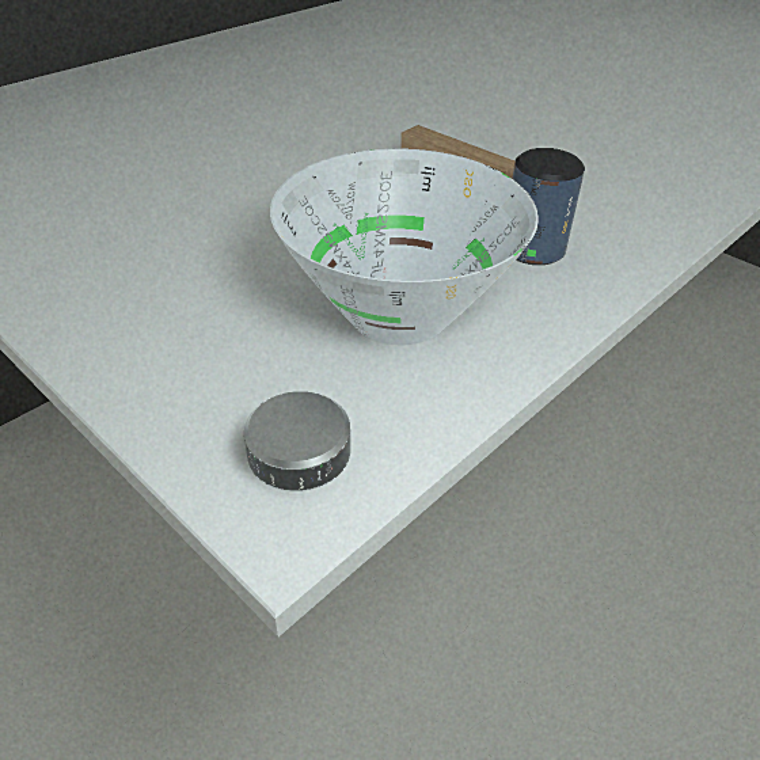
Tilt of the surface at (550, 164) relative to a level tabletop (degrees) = 0
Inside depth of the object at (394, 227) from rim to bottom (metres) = 0.121
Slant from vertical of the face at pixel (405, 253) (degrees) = 32
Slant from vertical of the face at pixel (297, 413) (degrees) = 90
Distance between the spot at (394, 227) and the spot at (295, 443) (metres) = 0.306
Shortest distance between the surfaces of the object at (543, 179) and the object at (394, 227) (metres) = 0.050
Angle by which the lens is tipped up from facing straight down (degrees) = 48
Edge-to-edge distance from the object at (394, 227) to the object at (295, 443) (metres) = 0.085
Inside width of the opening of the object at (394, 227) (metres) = 0.240
